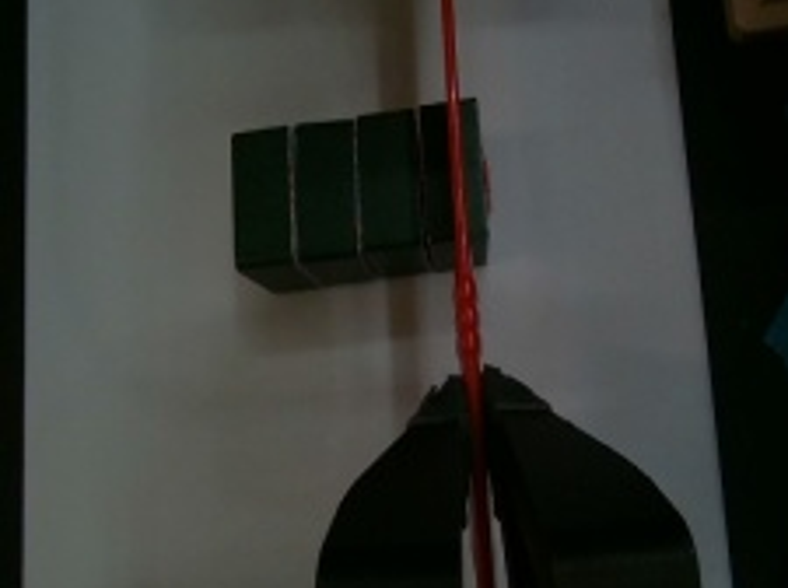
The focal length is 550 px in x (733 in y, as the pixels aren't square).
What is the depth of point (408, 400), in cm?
18.7
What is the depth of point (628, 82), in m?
0.193
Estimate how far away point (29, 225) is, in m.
0.196
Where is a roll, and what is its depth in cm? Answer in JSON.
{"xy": [344, 190], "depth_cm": 15.9}
